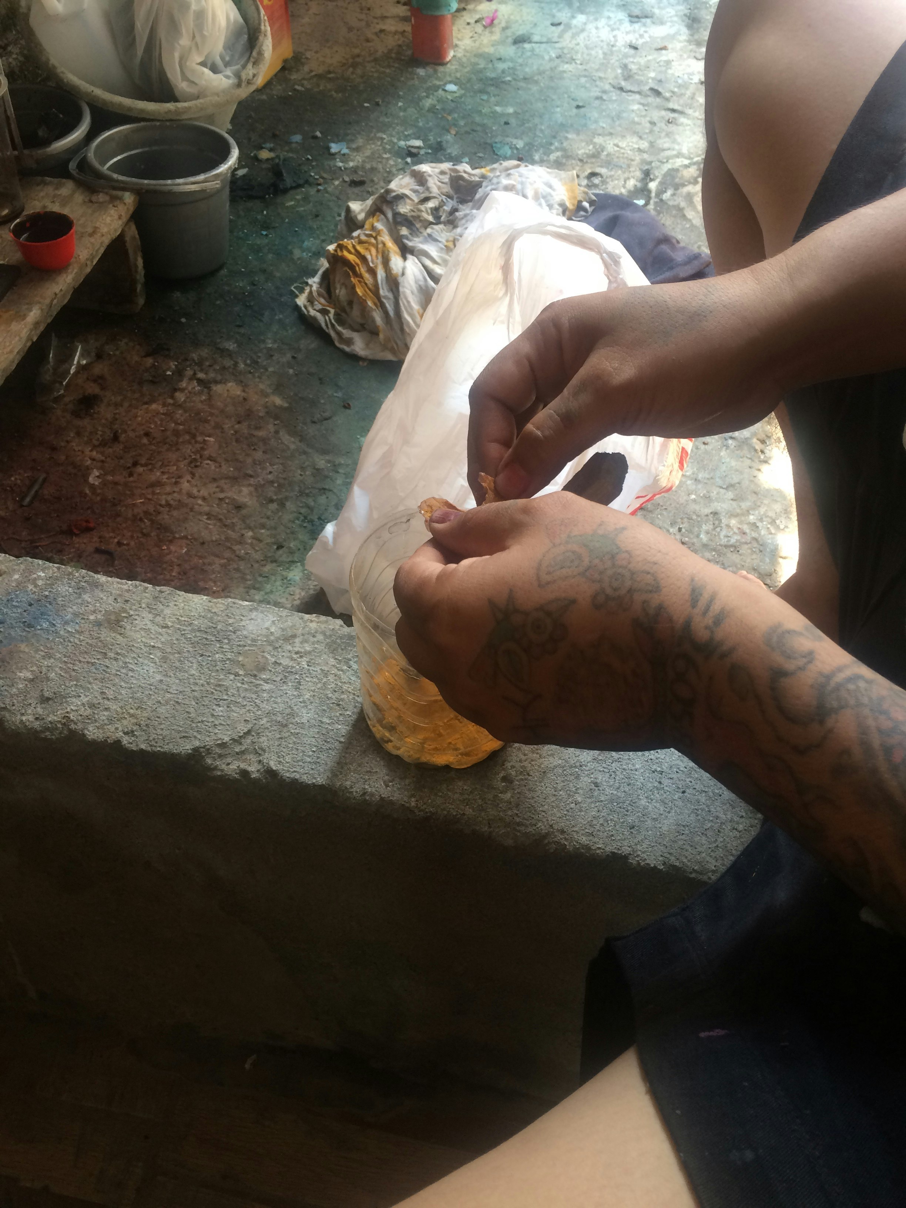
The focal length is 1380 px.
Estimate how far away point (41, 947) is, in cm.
97.2
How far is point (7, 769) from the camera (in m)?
0.847
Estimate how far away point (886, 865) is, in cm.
64.3
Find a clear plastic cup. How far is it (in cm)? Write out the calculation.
Pixel: (390, 672)
Edges: (369, 536), (431, 764)
Span in the image = √((431 − 369)² + (764 − 536)²) = 236 px
Physical span ≈ 14.0 cm
Distance from the camera = focal length × physical span / span in the image = 1380 × 14.0 / 236 = 81.9 cm
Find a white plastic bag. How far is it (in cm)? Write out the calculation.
Pixel: (454, 359)
Edges: (328, 594), (585, 228)
Span in the image = √((585 − 328)² + (594 − 228)²) = 447 px
Physical span ≈ 37.2 cm
Distance from the camera = focal length × physical span / span in the image = 1380 × 37.2 / 447 = 114.8 cm
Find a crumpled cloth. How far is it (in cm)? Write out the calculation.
Pixel: (412, 249)
Edges: (313, 321), (535, 164)
Span in the image = √((535 − 313)² + (321 − 164)²) = 272 px
Physical span ≈ 29.4 cm
Distance from the camera = focal length × physical span / span in the image = 1380 × 29.4 / 272 = 149.2 cm
